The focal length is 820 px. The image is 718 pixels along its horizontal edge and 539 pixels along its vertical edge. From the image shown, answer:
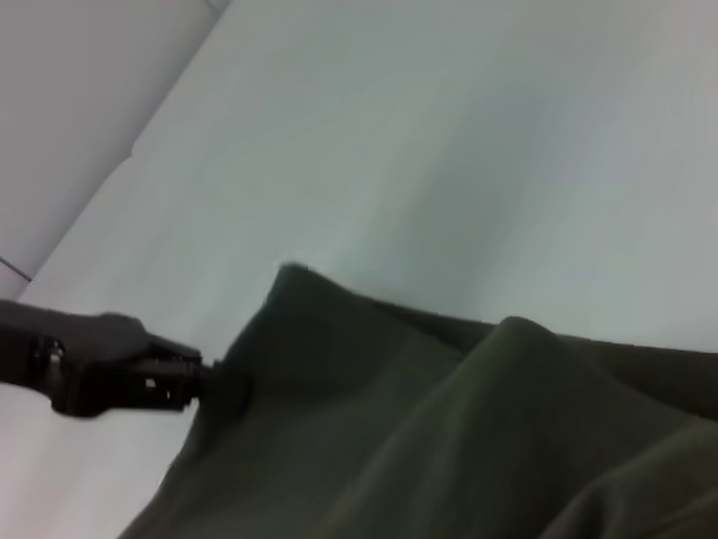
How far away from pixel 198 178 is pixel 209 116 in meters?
0.109

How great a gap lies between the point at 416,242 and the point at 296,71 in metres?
0.325

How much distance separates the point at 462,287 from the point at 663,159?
9.8cm

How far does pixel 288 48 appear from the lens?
0.736m

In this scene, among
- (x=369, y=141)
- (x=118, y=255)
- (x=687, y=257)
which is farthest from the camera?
(x=118, y=255)

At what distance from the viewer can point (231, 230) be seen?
0.573 meters

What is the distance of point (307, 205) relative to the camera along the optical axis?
0.517 metres

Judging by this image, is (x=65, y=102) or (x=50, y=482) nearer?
(x=50, y=482)

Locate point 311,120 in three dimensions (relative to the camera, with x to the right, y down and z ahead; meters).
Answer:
(-0.035, -0.109, 0.599)

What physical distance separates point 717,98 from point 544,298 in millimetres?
107

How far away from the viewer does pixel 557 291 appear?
0.325m

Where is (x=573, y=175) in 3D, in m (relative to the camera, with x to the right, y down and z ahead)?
(0.095, -0.041, 0.363)

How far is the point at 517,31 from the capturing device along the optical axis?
0.475 meters

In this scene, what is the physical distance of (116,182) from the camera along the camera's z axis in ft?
2.747

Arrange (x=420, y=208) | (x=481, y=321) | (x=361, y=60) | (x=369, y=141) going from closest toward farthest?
(x=481, y=321)
(x=420, y=208)
(x=369, y=141)
(x=361, y=60)

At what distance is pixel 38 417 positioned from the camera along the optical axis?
1.964ft

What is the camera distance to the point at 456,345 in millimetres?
345

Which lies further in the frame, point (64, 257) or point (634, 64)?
point (64, 257)

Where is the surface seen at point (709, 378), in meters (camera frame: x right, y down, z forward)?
(0.107, 0.033, 0.255)

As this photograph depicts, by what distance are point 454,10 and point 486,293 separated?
0.272m

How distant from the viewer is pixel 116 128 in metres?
0.903

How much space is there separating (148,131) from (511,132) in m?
0.554
